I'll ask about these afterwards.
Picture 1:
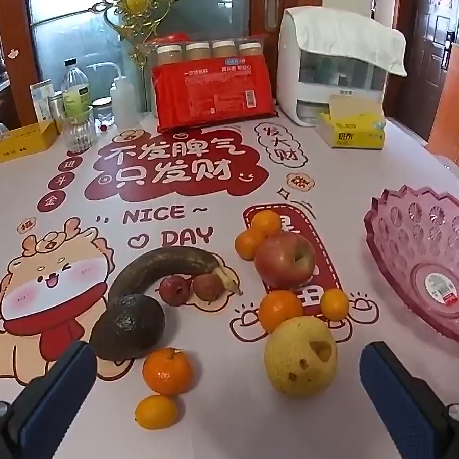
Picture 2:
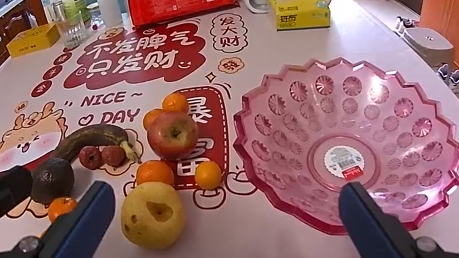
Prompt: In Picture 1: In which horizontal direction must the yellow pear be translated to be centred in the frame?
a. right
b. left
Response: b.

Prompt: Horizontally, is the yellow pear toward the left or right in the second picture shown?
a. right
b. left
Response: b.

